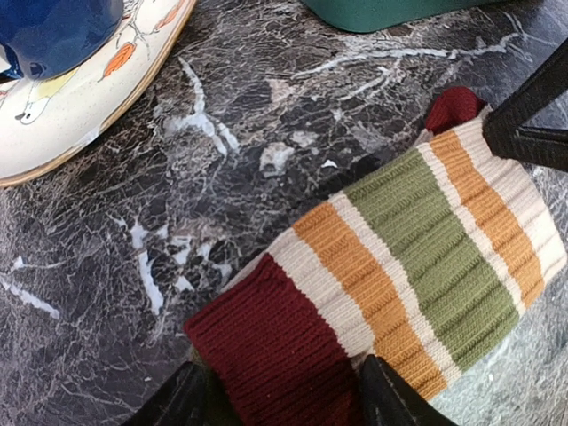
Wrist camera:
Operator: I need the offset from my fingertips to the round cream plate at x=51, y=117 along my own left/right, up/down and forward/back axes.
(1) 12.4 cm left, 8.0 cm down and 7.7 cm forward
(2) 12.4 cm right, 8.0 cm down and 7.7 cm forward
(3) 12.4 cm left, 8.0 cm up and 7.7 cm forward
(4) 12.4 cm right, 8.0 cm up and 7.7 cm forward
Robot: (3)
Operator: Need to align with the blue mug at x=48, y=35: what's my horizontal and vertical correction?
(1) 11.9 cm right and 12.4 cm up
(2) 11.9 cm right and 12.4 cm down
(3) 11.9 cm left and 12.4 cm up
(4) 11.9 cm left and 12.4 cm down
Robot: (3)
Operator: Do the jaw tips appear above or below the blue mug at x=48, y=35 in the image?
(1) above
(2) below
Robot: (2)
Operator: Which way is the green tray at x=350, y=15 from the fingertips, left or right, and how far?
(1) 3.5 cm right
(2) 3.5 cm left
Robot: (1)
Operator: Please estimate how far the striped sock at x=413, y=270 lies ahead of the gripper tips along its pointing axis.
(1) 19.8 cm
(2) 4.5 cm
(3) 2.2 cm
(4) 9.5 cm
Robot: (3)
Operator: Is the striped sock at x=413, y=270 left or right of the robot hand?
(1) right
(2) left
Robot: (1)
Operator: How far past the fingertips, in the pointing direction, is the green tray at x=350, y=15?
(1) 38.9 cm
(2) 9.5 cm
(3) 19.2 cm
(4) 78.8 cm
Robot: (2)
